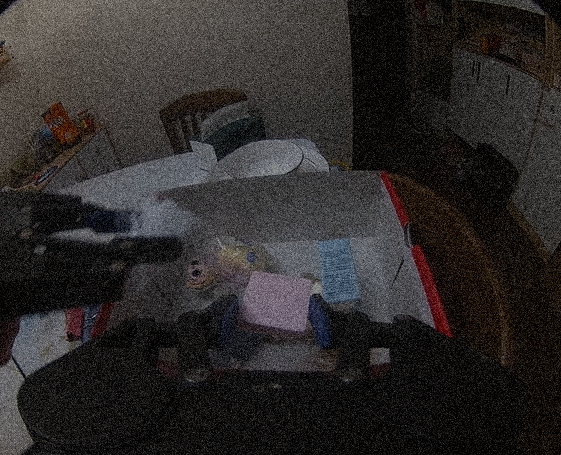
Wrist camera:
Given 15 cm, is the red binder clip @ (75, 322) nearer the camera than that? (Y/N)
N
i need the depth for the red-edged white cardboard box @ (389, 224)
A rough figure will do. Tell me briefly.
27 cm or so.
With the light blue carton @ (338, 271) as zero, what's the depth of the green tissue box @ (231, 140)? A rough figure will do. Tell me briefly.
Just about 27 cm.
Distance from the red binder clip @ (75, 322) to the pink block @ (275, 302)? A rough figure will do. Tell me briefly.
Roughly 34 cm.
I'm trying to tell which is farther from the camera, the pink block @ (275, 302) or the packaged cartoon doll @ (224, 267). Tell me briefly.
Probably the packaged cartoon doll.
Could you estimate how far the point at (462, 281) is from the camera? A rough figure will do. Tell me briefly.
30 cm or so.
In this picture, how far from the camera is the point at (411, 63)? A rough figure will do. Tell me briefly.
About 204 cm from the camera.
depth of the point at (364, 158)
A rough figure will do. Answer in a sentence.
It's 191 cm away.
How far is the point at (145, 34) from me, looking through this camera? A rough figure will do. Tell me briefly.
Looks like 80 cm.
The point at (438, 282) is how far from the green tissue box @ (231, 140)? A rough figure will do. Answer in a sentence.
It's about 47 cm.
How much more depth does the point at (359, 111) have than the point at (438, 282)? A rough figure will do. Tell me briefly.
Around 219 cm, I think.
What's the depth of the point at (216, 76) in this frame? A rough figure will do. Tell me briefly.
Somewhere near 101 cm.
